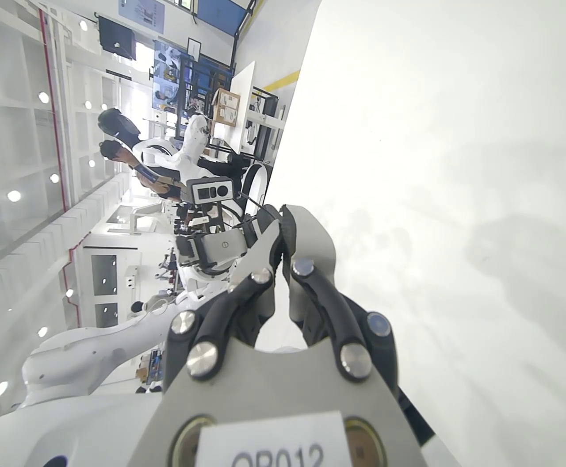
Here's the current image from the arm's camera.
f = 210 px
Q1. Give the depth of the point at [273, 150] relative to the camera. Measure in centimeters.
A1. ~225.9 centimeters

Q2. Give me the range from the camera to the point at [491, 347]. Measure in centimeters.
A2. ~17.8 centimeters

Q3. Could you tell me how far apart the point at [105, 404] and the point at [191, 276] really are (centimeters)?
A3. ~24.1 centimeters

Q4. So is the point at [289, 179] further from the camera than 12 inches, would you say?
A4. yep

